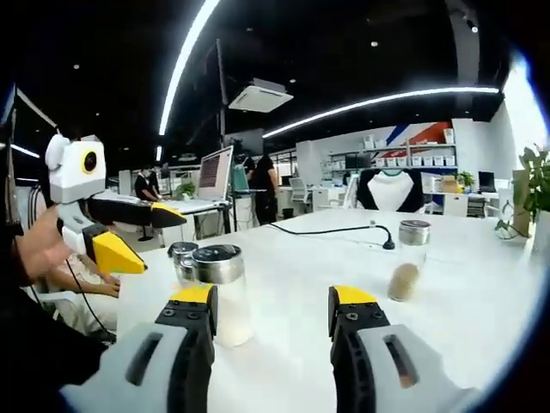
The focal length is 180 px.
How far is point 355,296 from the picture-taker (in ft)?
0.276

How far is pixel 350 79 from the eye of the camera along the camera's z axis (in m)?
2.574

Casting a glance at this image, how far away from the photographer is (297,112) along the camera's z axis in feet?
13.737

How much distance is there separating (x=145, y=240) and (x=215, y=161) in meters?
3.328

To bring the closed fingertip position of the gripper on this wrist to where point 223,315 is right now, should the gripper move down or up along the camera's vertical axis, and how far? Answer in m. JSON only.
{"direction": "down", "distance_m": 0.057}

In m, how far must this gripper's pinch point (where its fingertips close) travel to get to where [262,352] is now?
0.119

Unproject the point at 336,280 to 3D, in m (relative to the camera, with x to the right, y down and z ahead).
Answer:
(0.121, 0.142, 0.307)

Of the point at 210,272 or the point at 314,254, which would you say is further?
the point at 314,254

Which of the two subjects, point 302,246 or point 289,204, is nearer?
point 302,246

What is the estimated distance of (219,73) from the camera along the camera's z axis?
1.766 ft

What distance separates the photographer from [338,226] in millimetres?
693

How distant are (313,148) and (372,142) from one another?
1.998 metres

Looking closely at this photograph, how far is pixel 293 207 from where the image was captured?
167.10 inches

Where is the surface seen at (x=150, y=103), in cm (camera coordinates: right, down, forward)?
(-248.2, -209.2, 264.1)

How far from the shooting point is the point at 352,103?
3117 millimetres

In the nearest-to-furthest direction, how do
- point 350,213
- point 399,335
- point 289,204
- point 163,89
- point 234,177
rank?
1. point 399,335
2. point 350,213
3. point 234,177
4. point 163,89
5. point 289,204

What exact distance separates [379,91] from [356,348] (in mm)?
4333

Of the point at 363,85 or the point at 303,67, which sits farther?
the point at 363,85

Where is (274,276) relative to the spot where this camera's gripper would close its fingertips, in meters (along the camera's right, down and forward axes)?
(-0.007, 0.088, 0.222)

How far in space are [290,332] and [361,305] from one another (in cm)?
16.3

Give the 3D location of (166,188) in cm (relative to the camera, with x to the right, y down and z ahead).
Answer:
(-277.2, -47.2, 414.9)

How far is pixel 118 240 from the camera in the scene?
10.0 cm

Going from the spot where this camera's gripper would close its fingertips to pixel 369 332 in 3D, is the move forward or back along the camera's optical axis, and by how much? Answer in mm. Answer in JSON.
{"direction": "back", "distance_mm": 78}

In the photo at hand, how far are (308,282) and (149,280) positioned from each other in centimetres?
34.2

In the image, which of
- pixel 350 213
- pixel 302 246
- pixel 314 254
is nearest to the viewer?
pixel 314 254

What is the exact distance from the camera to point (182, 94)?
8.902ft

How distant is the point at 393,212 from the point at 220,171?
942mm
